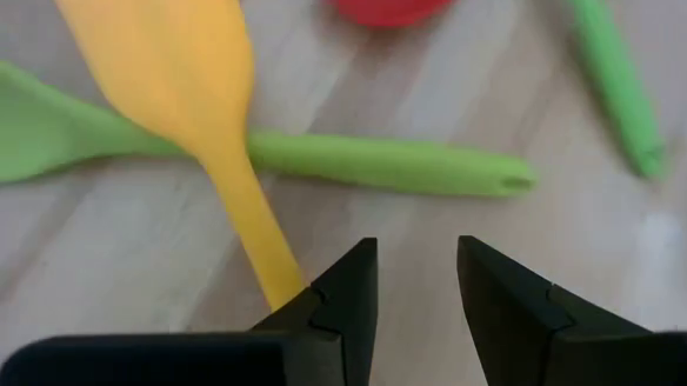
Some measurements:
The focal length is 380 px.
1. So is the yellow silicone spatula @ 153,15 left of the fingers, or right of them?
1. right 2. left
2
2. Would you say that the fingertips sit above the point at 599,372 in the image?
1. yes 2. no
1
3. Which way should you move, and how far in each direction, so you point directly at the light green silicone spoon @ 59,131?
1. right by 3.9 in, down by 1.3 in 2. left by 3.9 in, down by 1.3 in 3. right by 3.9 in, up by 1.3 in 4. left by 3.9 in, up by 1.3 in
4
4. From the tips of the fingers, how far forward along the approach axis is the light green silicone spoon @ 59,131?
0.2 in
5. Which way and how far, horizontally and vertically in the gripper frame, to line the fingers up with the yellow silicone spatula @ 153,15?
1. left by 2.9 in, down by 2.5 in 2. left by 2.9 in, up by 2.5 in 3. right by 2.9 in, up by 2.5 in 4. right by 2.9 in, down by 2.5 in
2
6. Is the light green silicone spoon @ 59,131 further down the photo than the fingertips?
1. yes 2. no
2
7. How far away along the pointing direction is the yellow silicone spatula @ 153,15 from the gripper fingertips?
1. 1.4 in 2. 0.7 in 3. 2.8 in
2
